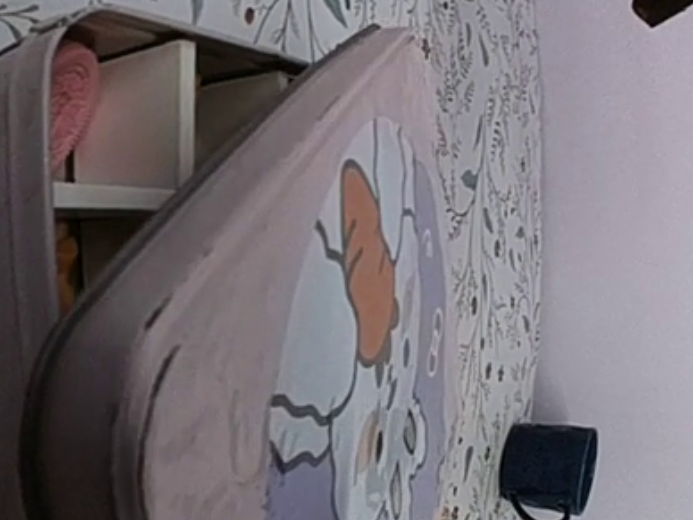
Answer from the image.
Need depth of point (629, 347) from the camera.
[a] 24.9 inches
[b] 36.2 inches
a
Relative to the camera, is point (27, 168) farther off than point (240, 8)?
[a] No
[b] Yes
a
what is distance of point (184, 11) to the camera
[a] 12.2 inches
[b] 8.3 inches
b
